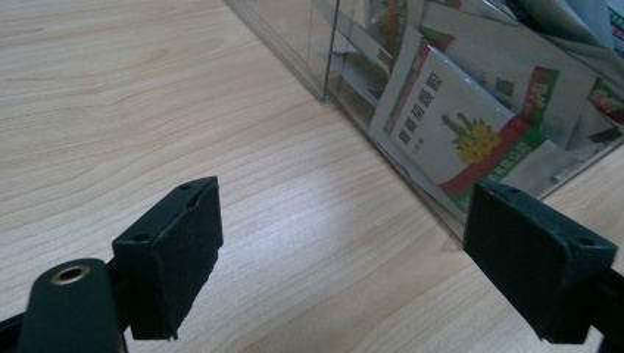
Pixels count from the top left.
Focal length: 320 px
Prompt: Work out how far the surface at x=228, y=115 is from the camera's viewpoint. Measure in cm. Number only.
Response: 20

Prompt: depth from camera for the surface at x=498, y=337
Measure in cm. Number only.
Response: 14

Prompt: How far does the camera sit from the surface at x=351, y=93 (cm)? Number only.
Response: 20

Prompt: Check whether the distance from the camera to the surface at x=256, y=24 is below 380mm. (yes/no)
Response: yes

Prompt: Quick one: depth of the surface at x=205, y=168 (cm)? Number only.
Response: 18

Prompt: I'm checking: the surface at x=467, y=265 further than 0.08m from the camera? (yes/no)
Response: yes

